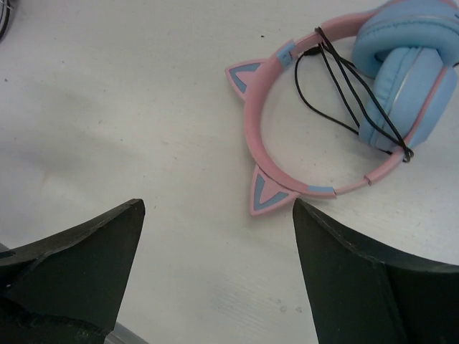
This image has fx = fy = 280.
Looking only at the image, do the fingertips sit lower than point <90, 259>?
no
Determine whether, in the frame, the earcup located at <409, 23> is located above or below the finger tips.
above
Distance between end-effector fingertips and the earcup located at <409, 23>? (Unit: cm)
21.4 cm
